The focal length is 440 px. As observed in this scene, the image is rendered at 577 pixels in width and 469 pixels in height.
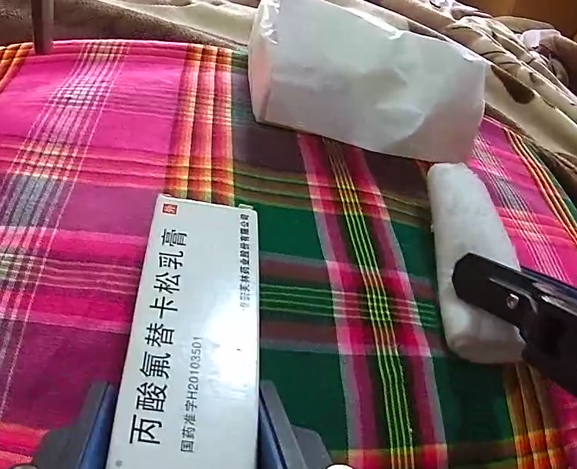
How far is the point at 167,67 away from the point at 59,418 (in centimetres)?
22.3

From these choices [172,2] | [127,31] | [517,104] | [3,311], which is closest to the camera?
[3,311]

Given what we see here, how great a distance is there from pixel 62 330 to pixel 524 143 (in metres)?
0.40

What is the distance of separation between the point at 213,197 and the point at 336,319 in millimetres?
73

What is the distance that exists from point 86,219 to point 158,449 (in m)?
0.10

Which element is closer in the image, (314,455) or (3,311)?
(314,455)

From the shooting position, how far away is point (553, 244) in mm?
248

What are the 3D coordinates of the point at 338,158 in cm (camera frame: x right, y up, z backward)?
(2.8, 4.1, -23.3)

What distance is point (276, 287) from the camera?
0.16 metres

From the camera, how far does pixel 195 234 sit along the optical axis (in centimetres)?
13.6

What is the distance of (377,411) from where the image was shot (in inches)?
5.32

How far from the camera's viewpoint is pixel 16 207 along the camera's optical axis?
0.15 meters

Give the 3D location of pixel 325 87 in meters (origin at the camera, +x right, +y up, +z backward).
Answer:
(0.021, 0.072, -0.210)

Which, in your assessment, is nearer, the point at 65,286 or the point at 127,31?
the point at 65,286

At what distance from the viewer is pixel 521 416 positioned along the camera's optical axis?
15.0 centimetres

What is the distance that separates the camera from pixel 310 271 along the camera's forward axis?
0.17 m

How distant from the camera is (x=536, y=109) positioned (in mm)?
588
